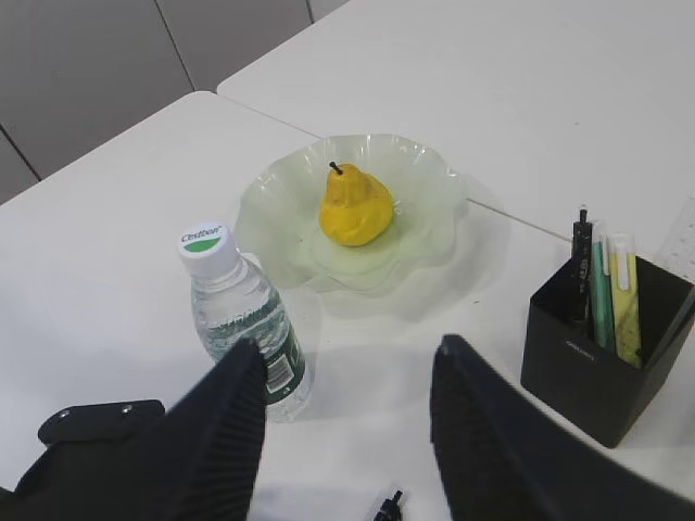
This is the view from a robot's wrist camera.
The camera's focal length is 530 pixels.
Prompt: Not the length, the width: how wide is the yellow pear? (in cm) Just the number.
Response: 7.0

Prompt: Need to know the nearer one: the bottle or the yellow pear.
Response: bottle

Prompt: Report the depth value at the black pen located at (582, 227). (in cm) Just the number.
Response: 34.0

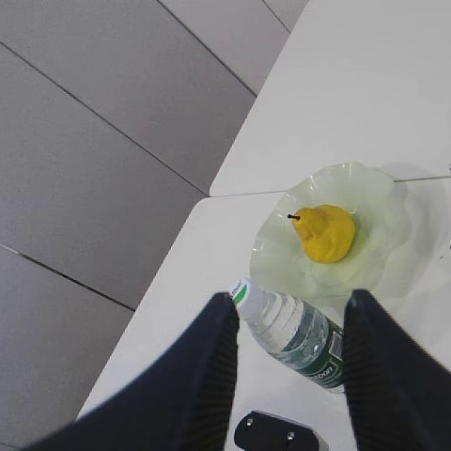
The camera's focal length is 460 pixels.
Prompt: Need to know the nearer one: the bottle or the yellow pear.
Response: bottle

